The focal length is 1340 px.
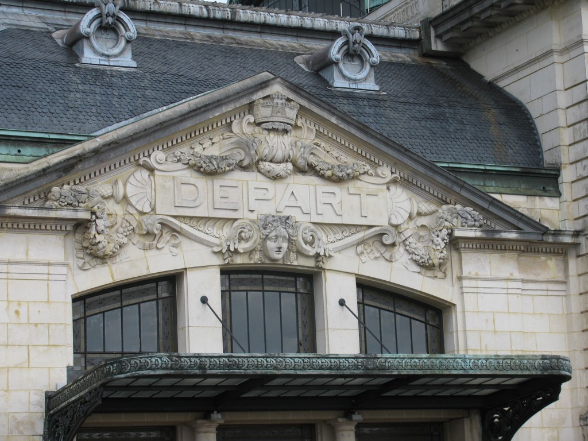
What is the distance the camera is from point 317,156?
28219 mm

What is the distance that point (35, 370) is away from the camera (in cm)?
2494

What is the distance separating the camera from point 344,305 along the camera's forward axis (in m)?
27.7

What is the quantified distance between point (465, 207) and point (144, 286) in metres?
7.35

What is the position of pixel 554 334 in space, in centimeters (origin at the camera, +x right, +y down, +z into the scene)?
(585, 256, 3005)

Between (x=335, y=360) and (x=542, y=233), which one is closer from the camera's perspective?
(x=335, y=360)

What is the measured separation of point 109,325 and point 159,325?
1053 mm

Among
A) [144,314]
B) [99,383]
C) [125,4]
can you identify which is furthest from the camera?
[125,4]

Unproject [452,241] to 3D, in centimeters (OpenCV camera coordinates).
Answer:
(345, 46, 2909)

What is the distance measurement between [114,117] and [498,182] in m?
8.97

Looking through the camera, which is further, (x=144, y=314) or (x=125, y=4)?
(x=125, y=4)

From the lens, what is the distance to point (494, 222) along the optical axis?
29469 mm

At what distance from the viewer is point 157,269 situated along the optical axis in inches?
1037

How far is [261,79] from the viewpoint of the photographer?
90.4 ft

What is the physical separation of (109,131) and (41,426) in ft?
19.2

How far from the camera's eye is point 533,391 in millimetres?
26734

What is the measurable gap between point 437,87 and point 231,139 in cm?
785

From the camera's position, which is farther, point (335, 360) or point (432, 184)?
point (432, 184)

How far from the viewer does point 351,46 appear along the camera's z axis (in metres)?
32.0

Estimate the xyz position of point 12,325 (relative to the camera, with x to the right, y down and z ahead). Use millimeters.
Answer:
(-5252, 1958, 25000)

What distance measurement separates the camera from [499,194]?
30.4 m

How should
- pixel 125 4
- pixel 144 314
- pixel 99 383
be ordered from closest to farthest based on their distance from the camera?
pixel 99 383, pixel 144 314, pixel 125 4

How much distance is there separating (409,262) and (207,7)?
30.3ft
